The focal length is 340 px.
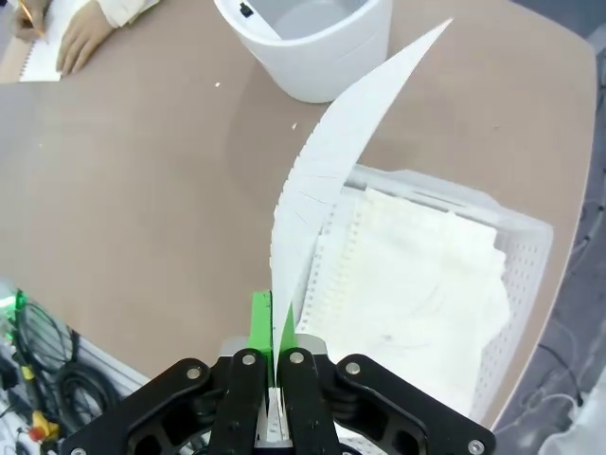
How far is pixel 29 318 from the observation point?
0.639 meters

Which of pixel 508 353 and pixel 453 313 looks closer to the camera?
pixel 508 353

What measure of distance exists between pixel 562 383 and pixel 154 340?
1539mm

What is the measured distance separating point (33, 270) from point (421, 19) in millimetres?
668

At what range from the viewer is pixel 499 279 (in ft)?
0.983

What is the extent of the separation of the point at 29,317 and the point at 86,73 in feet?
2.003

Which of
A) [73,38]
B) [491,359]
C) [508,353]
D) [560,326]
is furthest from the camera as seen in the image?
[560,326]

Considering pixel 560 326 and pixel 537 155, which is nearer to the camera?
pixel 537 155

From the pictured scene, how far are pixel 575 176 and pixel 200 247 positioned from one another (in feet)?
1.436

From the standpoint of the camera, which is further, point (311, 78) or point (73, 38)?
point (73, 38)

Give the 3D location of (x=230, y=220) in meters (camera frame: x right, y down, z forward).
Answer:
(-0.080, -0.017, 0.372)

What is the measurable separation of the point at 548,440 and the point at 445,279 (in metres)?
1.472

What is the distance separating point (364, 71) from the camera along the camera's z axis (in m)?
0.296

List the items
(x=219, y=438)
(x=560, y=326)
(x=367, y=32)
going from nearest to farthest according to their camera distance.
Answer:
(x=219, y=438), (x=367, y=32), (x=560, y=326)

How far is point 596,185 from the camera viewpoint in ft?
3.345

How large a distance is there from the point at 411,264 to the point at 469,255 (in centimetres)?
5.9

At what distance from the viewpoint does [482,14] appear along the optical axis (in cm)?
30.2

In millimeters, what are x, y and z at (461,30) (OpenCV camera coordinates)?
(177, -230, 310)

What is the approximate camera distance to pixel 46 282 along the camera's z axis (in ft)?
1.445

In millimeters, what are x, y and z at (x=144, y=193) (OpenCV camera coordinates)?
(-196, -52, 391)

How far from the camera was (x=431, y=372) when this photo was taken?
0.316 m

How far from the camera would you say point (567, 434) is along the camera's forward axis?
0.968m

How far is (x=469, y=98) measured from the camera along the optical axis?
12.41 inches
